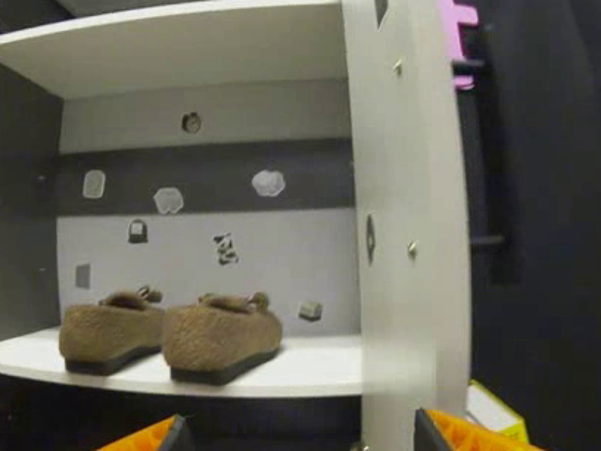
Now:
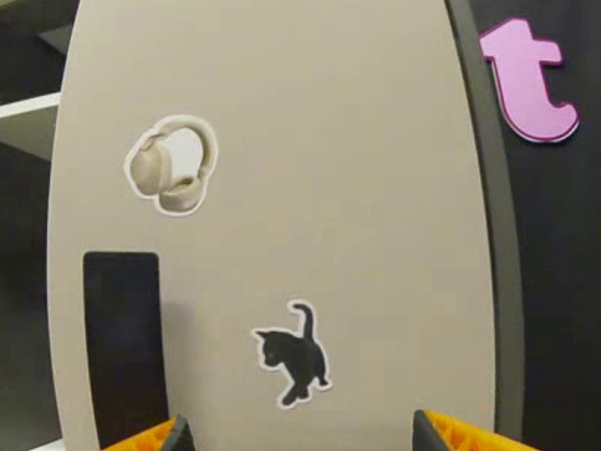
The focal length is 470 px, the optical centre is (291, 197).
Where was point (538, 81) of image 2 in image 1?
[456, 40]
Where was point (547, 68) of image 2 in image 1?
[464, 29]
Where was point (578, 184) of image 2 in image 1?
[480, 126]
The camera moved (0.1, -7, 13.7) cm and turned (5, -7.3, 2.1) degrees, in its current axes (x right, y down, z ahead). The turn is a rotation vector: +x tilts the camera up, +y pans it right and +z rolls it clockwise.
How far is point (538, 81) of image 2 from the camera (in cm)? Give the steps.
In image 1: (456, 40)
Lens distortion: too large to triangulate
Depth ≈ 66.7 cm
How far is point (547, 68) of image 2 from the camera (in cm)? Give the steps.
In image 1: (464, 29)
Lens distortion: too large to triangulate
Depth ≈ 67.7 cm
